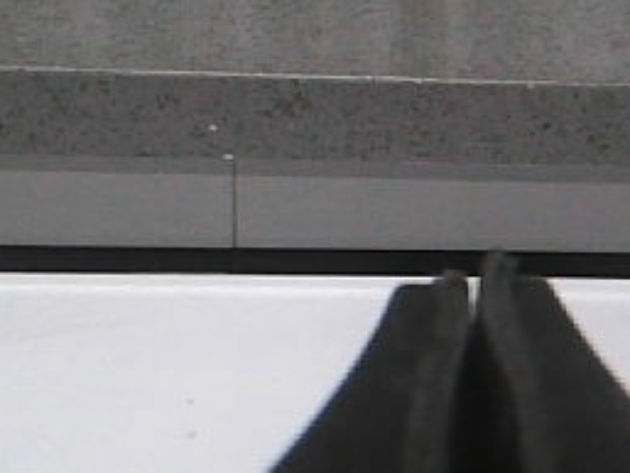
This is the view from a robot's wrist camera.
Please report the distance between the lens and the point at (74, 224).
It's about 55.9 cm away.
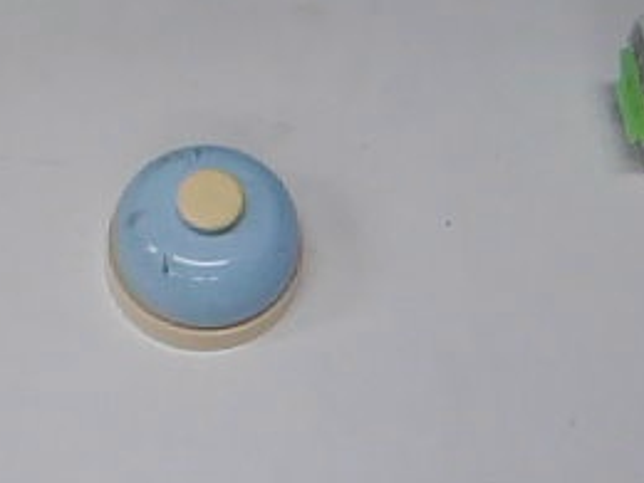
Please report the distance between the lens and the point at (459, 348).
It's about 38.9 cm away.
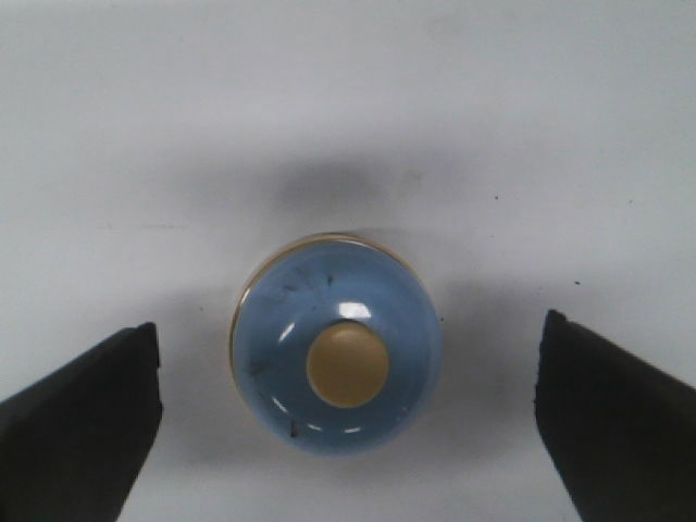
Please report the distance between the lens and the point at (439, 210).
It's about 17.7 cm away.
